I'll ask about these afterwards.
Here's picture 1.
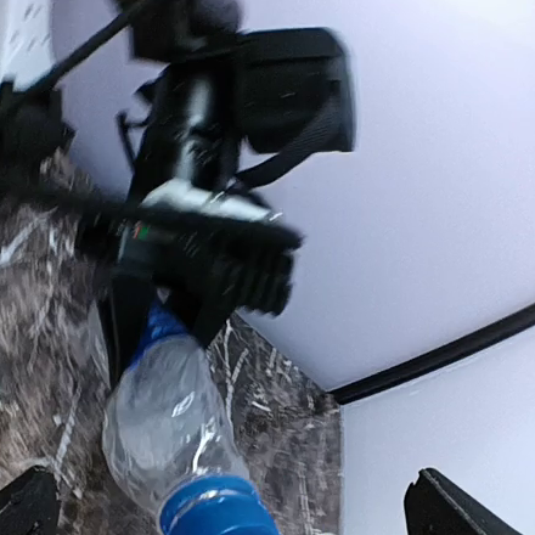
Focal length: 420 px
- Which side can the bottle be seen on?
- Left
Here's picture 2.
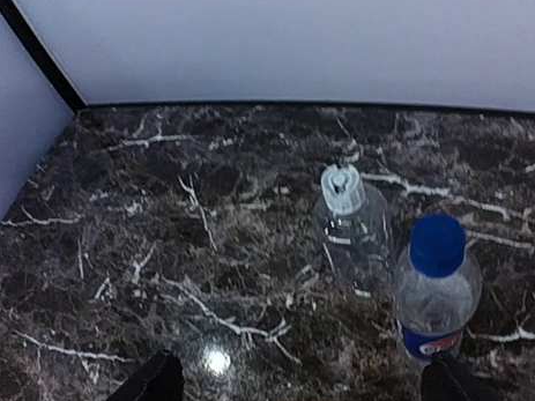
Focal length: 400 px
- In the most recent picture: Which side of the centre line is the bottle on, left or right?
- Right
